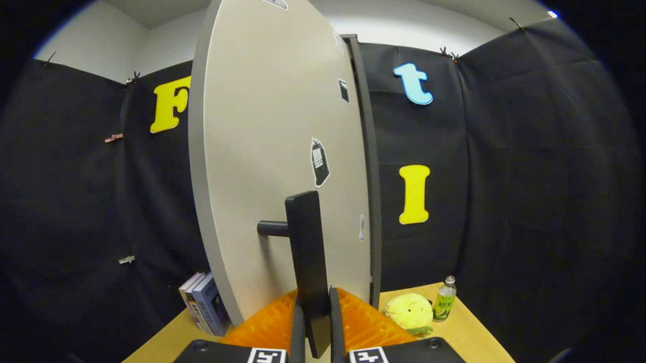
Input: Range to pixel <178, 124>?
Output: 31.3 in.
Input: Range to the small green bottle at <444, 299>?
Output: 20.8 in.
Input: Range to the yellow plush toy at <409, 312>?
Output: 21.0 in.
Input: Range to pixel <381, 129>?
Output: 38.9 in.
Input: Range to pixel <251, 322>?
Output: 3.3 in.
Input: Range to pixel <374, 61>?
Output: 38.1 in.
